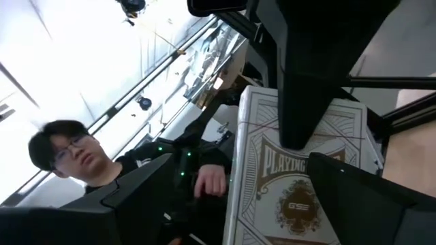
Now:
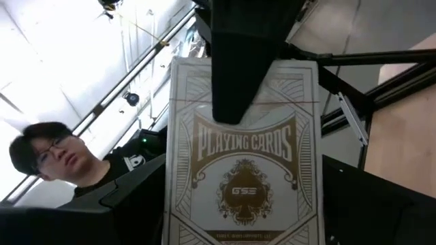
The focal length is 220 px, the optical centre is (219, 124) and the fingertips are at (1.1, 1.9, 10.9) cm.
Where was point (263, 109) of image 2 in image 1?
[319, 139]
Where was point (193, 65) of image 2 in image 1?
[262, 94]
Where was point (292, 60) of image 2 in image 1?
[346, 100]
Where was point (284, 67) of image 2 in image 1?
[339, 106]
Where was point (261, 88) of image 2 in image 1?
[320, 122]
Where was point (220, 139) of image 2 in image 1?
[282, 160]
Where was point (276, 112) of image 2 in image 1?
[329, 143]
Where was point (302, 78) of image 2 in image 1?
[353, 117]
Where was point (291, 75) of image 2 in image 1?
[344, 113]
